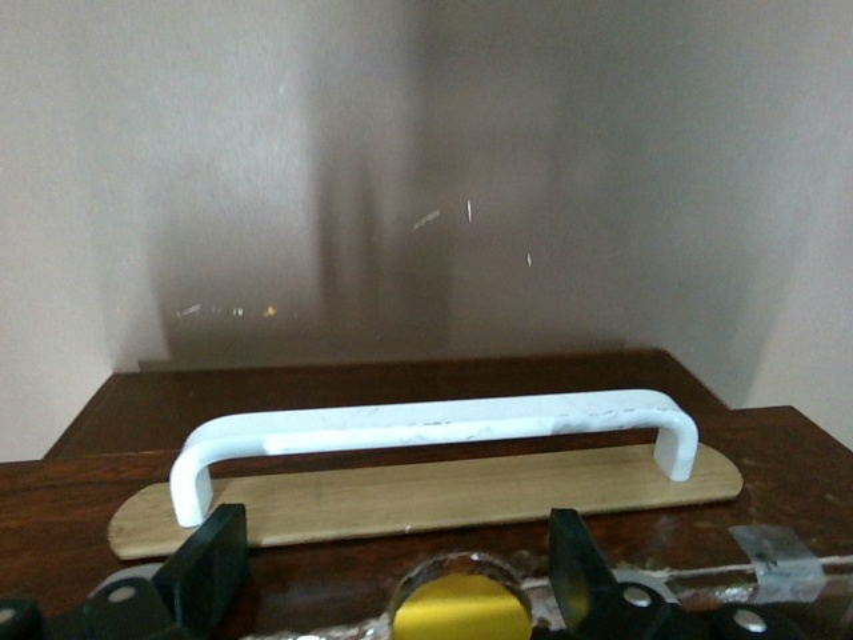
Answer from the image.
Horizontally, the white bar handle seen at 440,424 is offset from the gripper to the right.
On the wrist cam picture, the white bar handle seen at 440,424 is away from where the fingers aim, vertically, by 34 millimeters up.
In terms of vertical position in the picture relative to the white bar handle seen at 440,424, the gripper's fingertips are further down.
